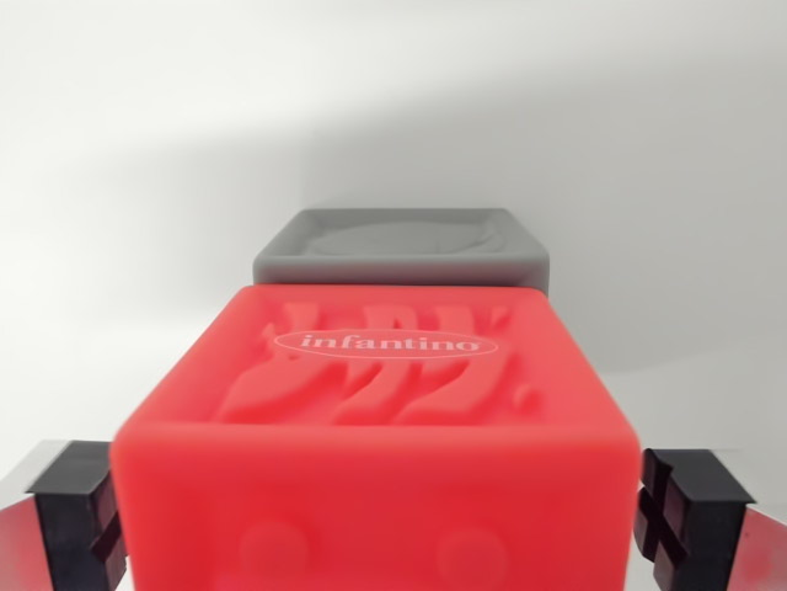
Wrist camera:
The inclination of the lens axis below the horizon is 74°.
